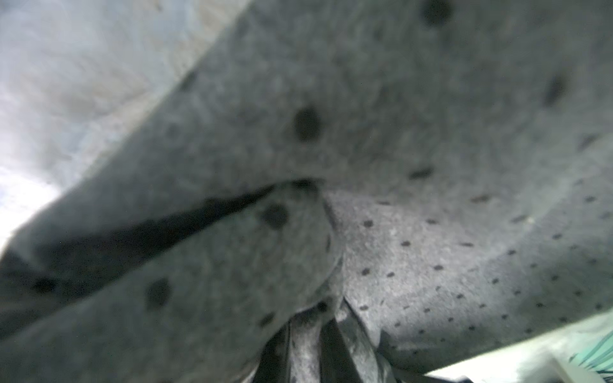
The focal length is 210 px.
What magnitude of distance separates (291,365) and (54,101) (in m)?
0.101

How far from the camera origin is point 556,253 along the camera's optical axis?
0.374 ft

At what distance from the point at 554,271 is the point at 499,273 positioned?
0.104ft

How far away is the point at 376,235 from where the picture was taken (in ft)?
0.302

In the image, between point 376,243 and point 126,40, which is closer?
point 126,40

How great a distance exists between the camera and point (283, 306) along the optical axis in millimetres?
67

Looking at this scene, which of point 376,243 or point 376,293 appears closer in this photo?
point 376,243

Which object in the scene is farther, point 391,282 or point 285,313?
point 391,282

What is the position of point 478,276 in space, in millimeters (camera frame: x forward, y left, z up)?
(126, -103, -46)

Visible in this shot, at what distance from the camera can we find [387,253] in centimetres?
9.9

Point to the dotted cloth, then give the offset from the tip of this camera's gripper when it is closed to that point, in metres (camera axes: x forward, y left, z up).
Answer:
(431, 264), offset (0.011, -0.063, 0.017)

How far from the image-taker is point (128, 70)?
0.051m

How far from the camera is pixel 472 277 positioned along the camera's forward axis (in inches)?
4.96

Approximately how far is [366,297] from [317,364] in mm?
46

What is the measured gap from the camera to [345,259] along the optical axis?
3.89 inches

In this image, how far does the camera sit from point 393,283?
11.5 centimetres

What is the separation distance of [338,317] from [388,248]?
0.042 m

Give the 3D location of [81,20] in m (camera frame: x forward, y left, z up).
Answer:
(0.045, 0.047, 0.034)
